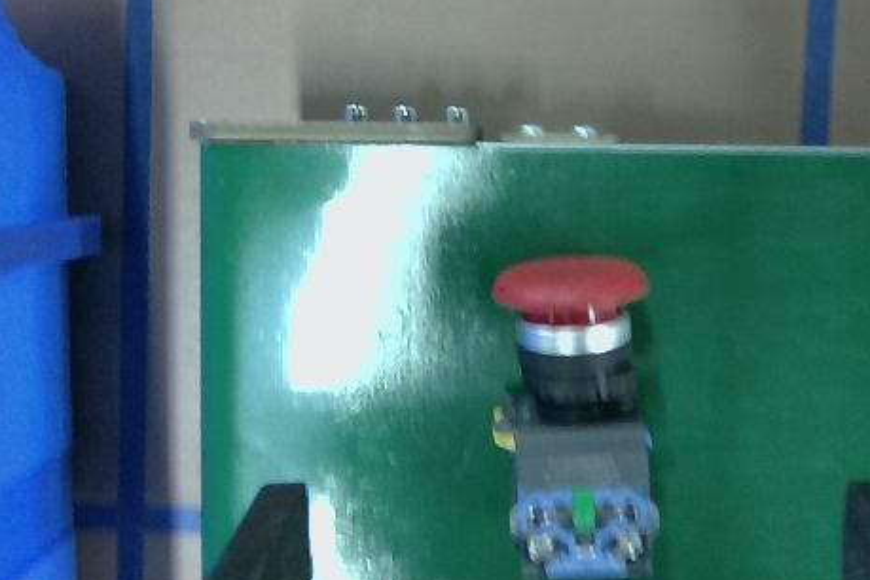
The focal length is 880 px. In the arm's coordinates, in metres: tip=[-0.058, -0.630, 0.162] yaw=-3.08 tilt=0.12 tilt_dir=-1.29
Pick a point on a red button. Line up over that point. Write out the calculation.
Red button: at (573, 389)
Spot straight below the gripper: (573, 398)
Offset right in the picture ≈ 0.000 m
Offset up in the picture ≈ 0.003 m
Picture right, in the arm's axes = (cos(yaw), sin(yaw)) = (cos(-3.08), sin(-3.08)) = (-0.998, -0.062)
Picture up, in the arm's axes = (-sin(yaw), cos(yaw)) = (0.062, -0.998)
Move = offset right × picture right + offset up × picture up = 0.000 × (-0.998, -0.062) + 0.003 × (0.062, -0.998) = (0.000, -0.003) m
New position = tip + move = (-0.058, -0.630) + (0.000, -0.003) = (-0.058, -0.633) m
Length of the move = √(0.000² + (-0.003)²) = 0.003 m
Lined up to begin with (within 0.02 m)? 0.003 < 0.02, so yes
